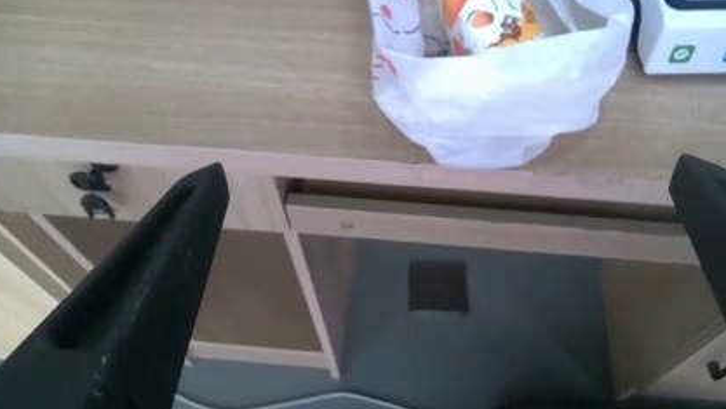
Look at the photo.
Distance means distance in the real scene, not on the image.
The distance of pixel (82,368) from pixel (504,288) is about 43.2 inches.
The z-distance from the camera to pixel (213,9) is 20.5 inches.
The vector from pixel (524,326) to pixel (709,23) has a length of 29.5 inches.
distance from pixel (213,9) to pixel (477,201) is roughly 11.3 inches
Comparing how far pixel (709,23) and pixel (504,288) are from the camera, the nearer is pixel (709,23).
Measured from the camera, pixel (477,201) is 20.0 inches away.
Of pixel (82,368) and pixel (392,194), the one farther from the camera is pixel (392,194).
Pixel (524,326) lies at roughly 42.5 inches from the camera.
